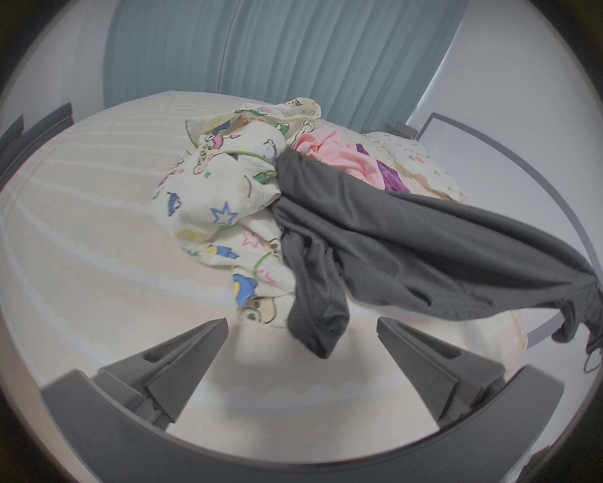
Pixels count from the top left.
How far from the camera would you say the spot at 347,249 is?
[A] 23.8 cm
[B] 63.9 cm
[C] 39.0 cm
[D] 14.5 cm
D
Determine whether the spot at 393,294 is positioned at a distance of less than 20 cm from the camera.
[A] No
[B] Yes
B
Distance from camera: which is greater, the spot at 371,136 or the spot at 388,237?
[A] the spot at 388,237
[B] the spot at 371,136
B
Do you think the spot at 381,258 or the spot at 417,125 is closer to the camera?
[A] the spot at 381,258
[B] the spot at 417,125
A
